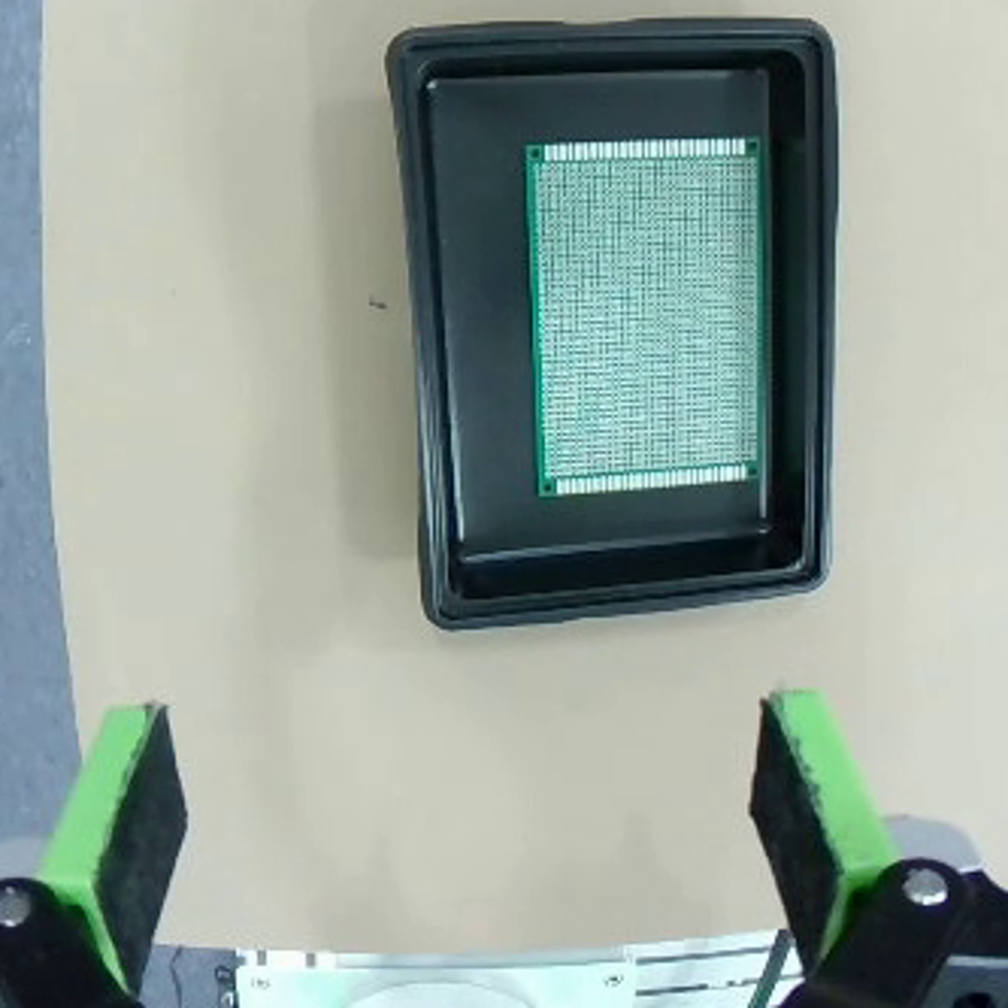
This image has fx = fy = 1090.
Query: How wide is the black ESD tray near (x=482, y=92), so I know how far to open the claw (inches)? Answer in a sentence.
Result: The breadth of the black ESD tray near (x=482, y=92) is about 5.2 inches.
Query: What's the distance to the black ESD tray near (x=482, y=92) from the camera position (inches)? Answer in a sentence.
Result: From where the picture was taken, the black ESD tray near (x=482, y=92) is about 13.3 inches away.
